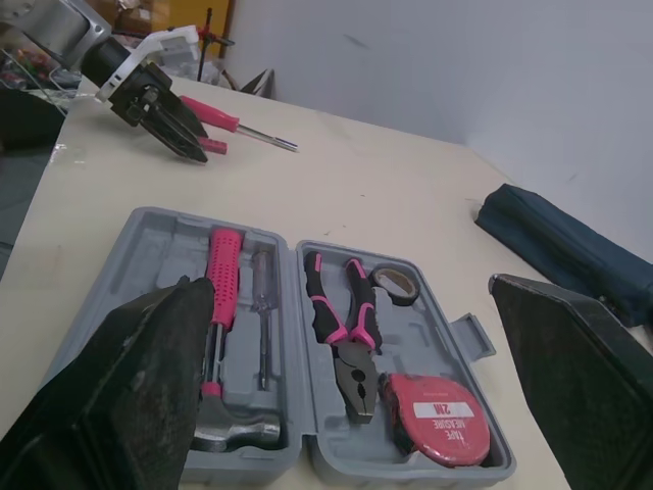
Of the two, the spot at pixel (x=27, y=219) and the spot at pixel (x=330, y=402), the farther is the spot at pixel (x=27, y=219).
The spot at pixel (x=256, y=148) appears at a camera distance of 52.6 centimetres.
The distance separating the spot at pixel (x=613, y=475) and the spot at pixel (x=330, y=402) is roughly 17.7 centimetres.
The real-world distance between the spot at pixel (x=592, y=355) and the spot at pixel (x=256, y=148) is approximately 50.3 centimetres.
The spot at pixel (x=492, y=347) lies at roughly 28.4 centimetres from the camera.
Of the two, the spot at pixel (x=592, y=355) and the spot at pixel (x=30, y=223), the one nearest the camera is the spot at pixel (x=592, y=355).
